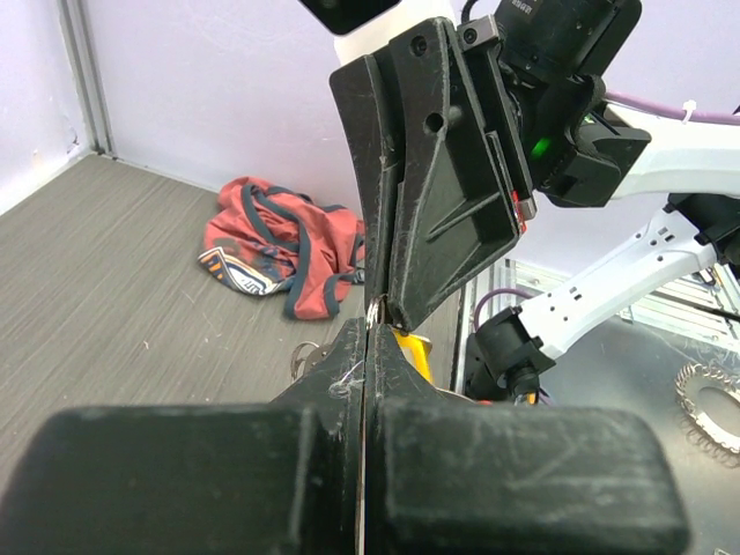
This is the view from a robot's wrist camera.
Q: Checking: how far is the spot at pixel (94, 150) from my camera right now?
[A] 197 millimeters
[B] 841 millimeters
[C] 407 millimeters
[D] 1737 millimeters
A: B
Q: How far from the spot at pixel (466, 31) is the spot at pixel (532, 371)?
[A] 416 millimeters
[B] 197 millimeters
A: A
Q: What's the z-distance of the spot at pixel (54, 154) from the camera?
[A] 474 millimeters
[B] 767 millimeters
[C] 293 millimeters
A: B
Q: Give me the depth of the spot at pixel (281, 53).
[A] 318 millimeters
[B] 681 millimeters
A: B
Q: How much further from the camera does the spot at pixel (532, 371) appear to be than the spot at pixel (415, 138)?
[A] 340 millimeters
[B] 190 millimeters
A: A
Q: Depth of the spot at pixel (466, 31) from the viewer?
[A] 100 millimeters
[B] 190 millimeters
[C] 362 millimeters
A: B
Q: What's the distance to the spot at pixel (505, 304) from the camera position?
[A] 1411 millimeters
[B] 2632 millimeters
[C] 756 millimeters
[D] 4911 millimeters
A: C
